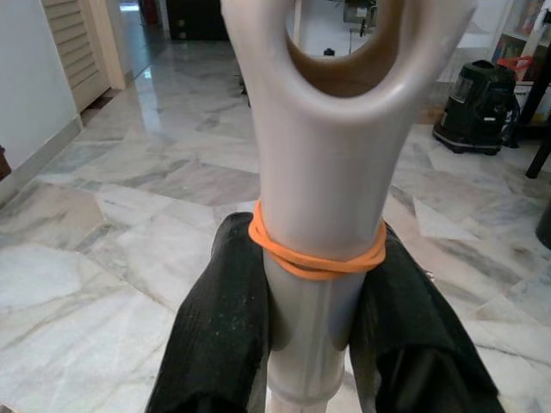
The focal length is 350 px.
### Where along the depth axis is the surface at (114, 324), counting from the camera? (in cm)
about 94.2 cm

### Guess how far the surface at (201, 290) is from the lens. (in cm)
about 6.3 cm

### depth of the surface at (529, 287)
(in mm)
about 1091 mm

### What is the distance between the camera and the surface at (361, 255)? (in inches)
about 2.5 in

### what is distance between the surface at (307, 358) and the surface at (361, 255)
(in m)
about 0.032 m

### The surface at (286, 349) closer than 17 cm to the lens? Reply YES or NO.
YES

